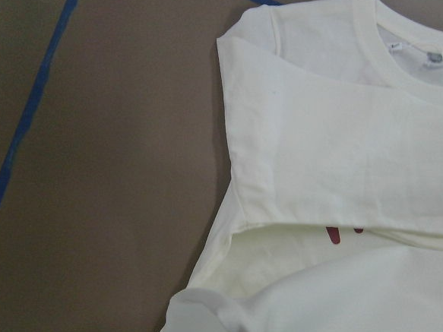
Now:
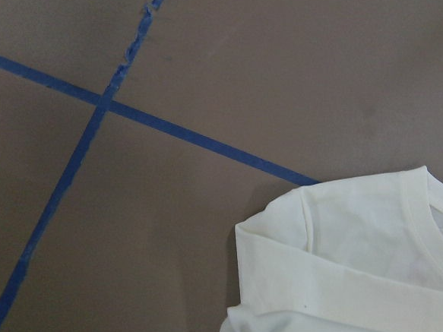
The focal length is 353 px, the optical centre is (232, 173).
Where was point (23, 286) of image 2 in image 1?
[45, 86]
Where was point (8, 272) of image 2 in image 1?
[32, 75]
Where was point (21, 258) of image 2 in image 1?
[41, 65]
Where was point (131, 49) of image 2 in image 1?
out of view
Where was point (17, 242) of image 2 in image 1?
[36, 52]
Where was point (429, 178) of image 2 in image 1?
[377, 1]
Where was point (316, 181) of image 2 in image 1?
[282, 3]
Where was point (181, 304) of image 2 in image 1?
[176, 100]
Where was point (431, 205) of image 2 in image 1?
[377, 23]
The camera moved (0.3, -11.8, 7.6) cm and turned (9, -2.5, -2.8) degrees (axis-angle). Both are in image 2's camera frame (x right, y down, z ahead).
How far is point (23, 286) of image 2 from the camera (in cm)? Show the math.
Same point in image 1: (45, 86)
Lens distortion: small
With the camera's turn undone = (45, 86) rotated by (-9, 2.5, 2.8) degrees = (72, 136)
Shift in y = 136 - 286 = -150 px
Pixels from centre = 136 - 173 = -37 px
Depth = (focal length × move down - pixels from centre × move ahead) / shift = (353 × (-11.8) - (-37) × 7.6) / (-150) = (-4165.4 - (-281.2)) / (-150) = -3884.2 / (-150) = 25.9 cm
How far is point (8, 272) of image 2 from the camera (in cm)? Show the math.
Same point in image 1: (32, 75)
Lens distortion: small
With the camera's turn undone = (32, 75) rotated by (-9, 2.5, 2.8) degrees = (61, 126)
Shift in y = 126 - 272 = -146 px
Pixels from centre = 126 - 173 = -47 px
Depth = (focal length × move down - pixels from centre × move ahead) / shift = (353 × (-11.8) - (-47) × 7.6) / (-146) = (-4165.4 - (-357.2)) / (-146) = -3808.2 / (-146) = 26.1 cm
